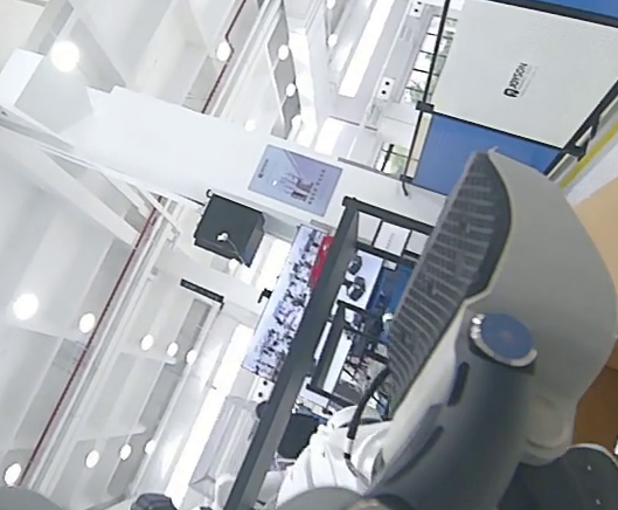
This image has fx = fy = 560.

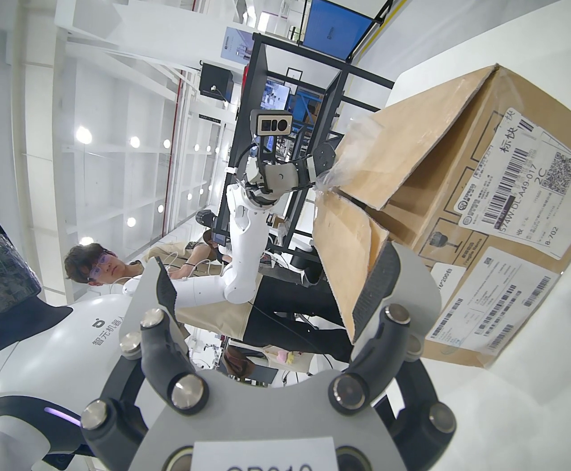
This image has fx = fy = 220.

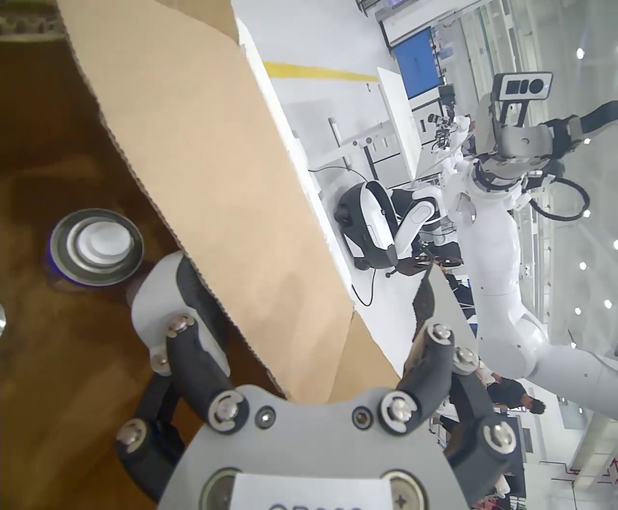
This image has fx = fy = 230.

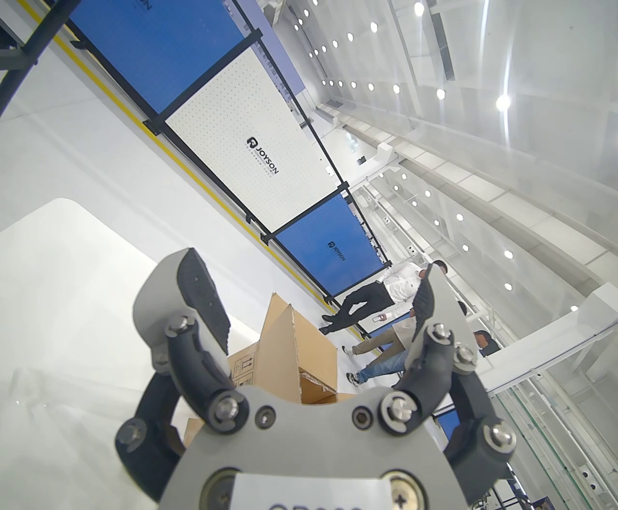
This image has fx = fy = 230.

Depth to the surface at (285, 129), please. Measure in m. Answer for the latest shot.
2.187
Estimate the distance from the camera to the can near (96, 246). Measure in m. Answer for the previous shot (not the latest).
0.119
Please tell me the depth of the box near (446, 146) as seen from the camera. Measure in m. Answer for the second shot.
0.156
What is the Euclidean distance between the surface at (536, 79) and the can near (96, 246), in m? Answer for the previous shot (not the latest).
0.486
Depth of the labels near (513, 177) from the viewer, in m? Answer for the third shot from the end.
0.148
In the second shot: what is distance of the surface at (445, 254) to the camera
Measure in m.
0.171
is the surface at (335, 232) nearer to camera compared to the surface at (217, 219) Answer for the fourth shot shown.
No
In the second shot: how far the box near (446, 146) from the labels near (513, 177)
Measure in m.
0.052
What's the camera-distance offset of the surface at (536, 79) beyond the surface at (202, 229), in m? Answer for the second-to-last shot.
0.160
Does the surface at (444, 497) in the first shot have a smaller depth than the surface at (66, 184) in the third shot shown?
Yes
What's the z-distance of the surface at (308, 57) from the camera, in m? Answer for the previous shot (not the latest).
1.884
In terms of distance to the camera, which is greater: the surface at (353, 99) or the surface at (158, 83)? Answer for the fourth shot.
surface at (353, 99)
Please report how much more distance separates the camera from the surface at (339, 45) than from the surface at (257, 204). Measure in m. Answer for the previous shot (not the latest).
2.384
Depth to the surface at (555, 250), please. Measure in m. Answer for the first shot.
0.088
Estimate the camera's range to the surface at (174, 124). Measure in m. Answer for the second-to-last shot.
0.101
